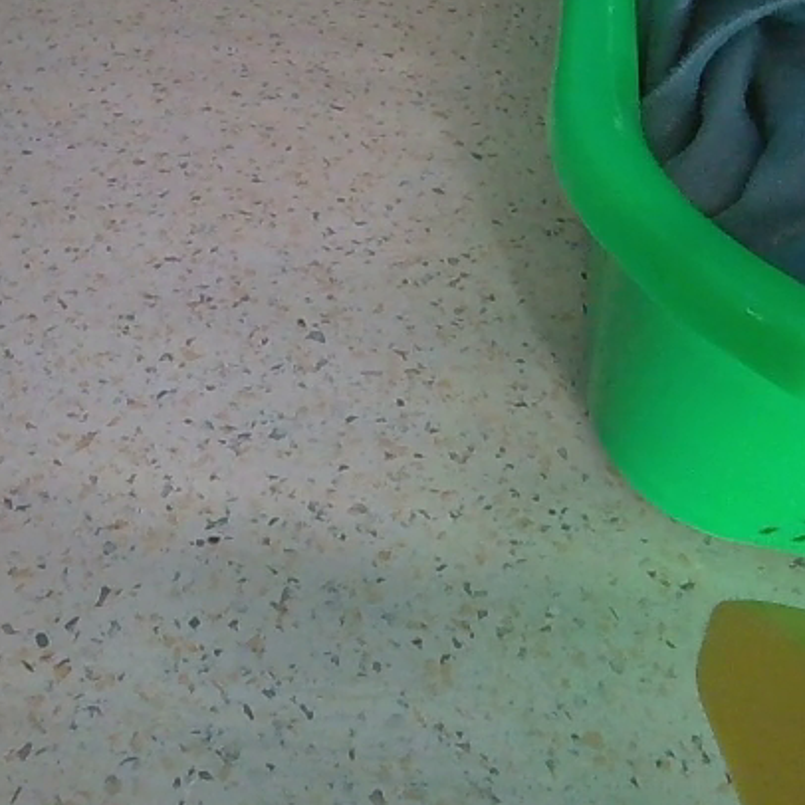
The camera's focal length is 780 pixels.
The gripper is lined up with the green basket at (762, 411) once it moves 78 millimeters right and 5 millimeters up.
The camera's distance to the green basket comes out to 133 millimeters.
